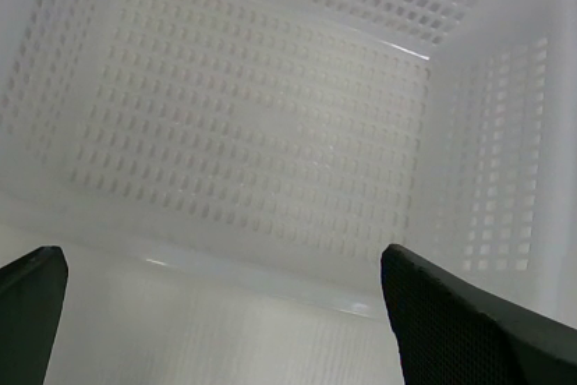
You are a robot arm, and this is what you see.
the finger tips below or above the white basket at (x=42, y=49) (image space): Below.
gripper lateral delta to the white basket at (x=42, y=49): 11 cm left.
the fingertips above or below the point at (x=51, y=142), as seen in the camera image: Below.
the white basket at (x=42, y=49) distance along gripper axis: 19 cm.
